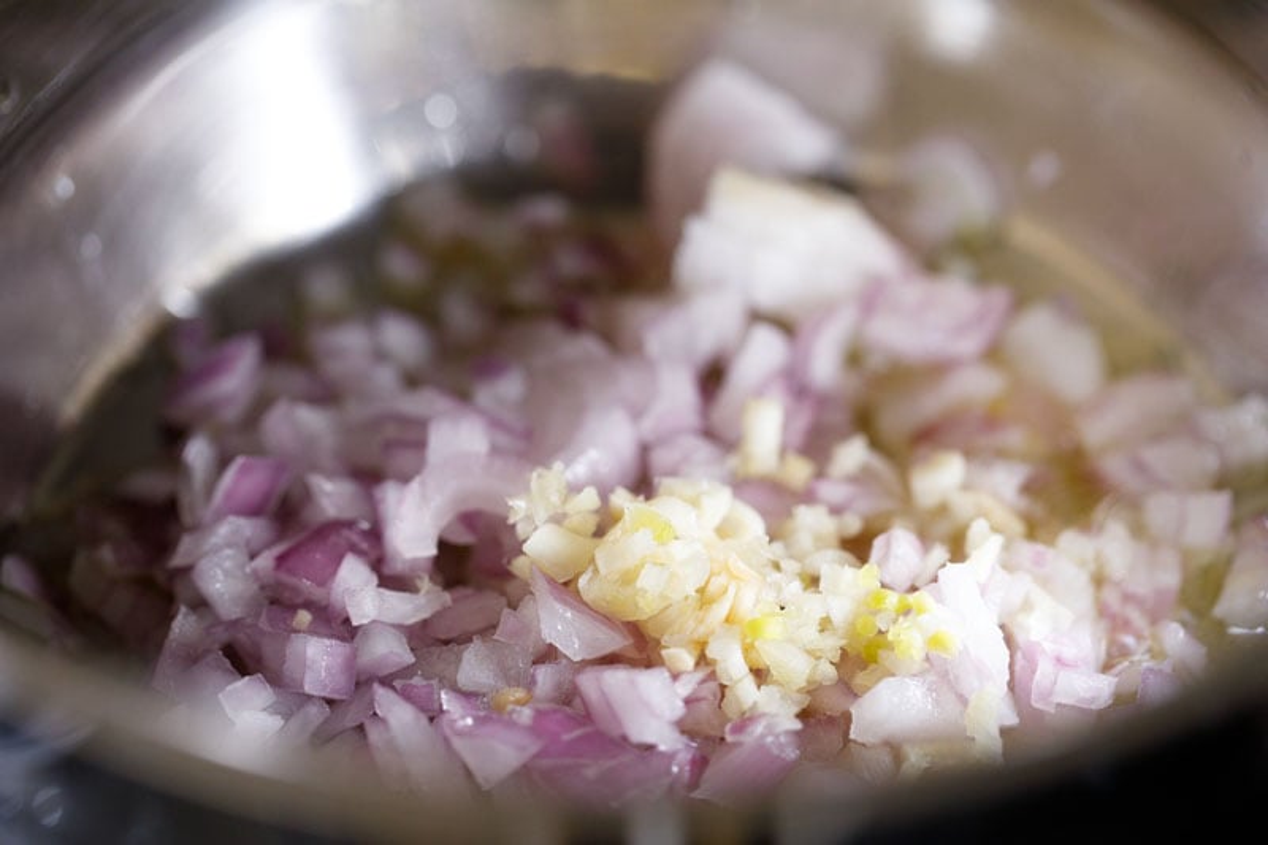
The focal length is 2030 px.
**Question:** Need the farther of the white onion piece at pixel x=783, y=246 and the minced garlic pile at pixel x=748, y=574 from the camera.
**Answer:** The white onion piece

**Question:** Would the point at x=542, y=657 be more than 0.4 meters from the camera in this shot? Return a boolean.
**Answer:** False

